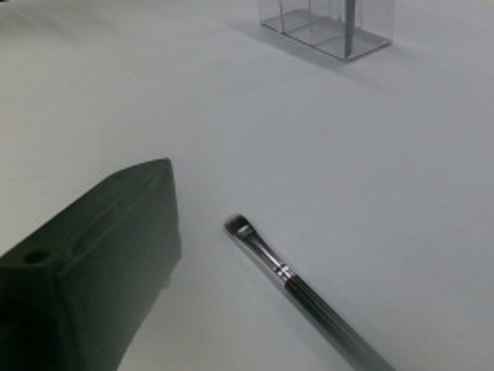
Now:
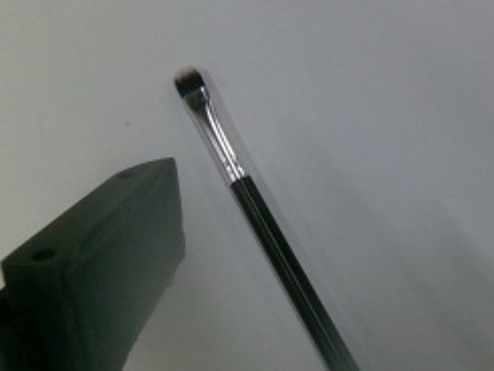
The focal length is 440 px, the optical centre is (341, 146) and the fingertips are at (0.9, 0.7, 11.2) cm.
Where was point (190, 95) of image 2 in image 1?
[238, 232]
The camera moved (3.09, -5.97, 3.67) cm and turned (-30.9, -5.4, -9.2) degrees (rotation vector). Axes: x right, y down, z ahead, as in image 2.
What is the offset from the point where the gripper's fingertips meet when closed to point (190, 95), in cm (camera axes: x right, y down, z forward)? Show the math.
Match in image 1: (238, 232)
Lens distortion: small
Corrected for the turn = (238, 232) rotated by (30.9, 5.4, 9.2) degrees = (285, -27)
Shift in y = -27 − 95 = -122 px
Pixels from centre = -27 − 146 = -173 px
Depth = (focal length × move down − pixels from centre × move ahead) / shift = (440 × (-5.97) − (-173) × 3.67) / (-122) = (-2626.8 − (-634.91)) / (-122) = -1991.89 / (-122) = 16.3 cm
Right of the camera = (x − centre x) × depth / focal length = (190 − 341) × 16.3 / 440 = -5.6 cm
Down from the camera = (y − centre y) × depth / focal length = (95 − 146) × 16.3 / 440 = -1.9 cm
Offset = (right, down, depth) − fingertips = (-5.6, -1.9, 16.3) − (0.9, 0.7, 11.2) = (-6.5, -2.6, 5.1) cm
If I closed now, would that point be between the fingertips? no
